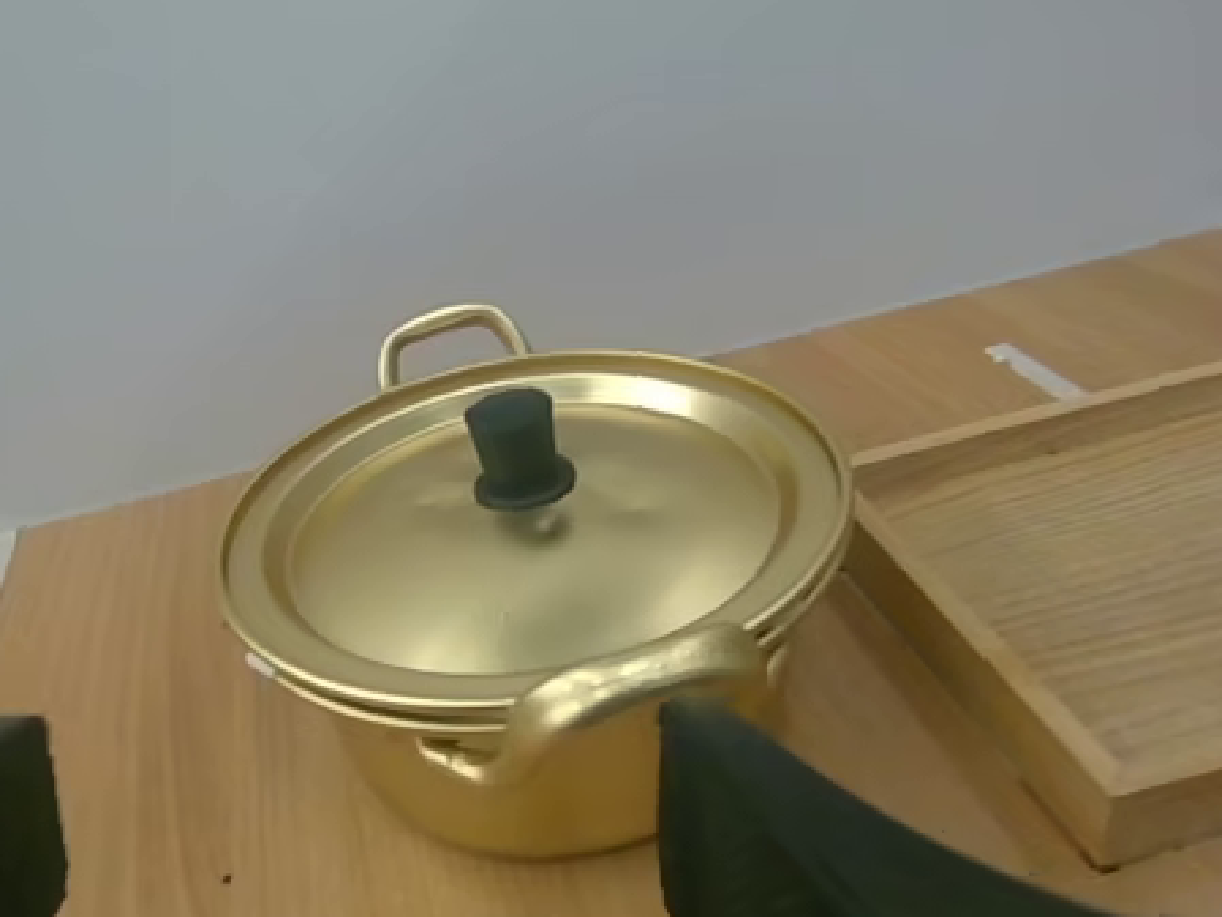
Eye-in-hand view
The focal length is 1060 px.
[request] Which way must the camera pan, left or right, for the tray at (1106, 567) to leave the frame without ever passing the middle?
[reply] Left
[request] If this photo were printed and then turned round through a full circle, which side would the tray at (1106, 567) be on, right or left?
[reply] Right
